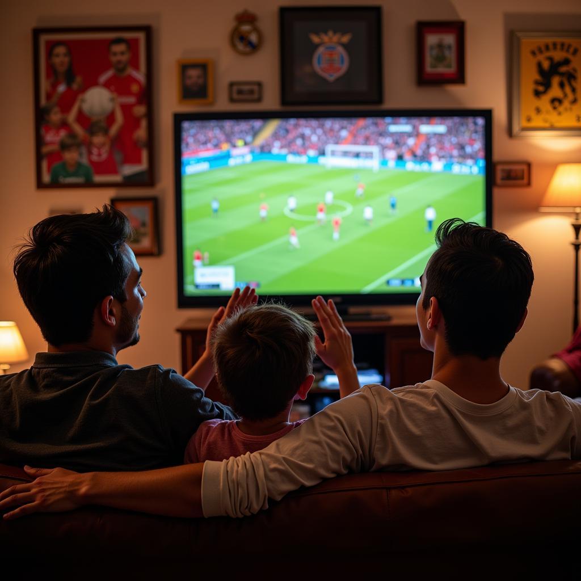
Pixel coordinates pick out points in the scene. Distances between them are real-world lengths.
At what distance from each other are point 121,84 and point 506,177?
2559 mm

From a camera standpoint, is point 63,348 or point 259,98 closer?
point 63,348

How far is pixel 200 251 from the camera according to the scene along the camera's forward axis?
392cm

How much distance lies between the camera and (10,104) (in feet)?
13.2

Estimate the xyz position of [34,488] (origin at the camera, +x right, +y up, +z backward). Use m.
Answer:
(-0.40, -0.31, -0.96)

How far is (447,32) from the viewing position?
395 centimetres

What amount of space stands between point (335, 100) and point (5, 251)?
237cm

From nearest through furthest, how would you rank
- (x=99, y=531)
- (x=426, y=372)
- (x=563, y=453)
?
(x=99, y=531) → (x=563, y=453) → (x=426, y=372)

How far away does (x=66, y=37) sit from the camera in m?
3.96

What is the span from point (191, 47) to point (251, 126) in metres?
0.68

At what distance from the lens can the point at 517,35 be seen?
397 cm

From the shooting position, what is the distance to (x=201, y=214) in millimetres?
3914

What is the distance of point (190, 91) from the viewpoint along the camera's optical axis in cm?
396

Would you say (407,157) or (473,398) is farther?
(407,157)

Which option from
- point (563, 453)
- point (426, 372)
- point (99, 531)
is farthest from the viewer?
point (426, 372)

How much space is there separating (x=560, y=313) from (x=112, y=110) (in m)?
3.24

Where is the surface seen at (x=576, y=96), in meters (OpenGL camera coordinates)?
(1.87, 1.26, -4.04)

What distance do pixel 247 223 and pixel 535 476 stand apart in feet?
10.2

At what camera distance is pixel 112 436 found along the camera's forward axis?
110cm

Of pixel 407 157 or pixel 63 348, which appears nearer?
pixel 63 348

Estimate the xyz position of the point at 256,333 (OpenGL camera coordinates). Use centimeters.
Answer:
(-6, -8, -110)

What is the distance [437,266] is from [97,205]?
3.23 metres

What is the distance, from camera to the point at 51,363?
1.18 m
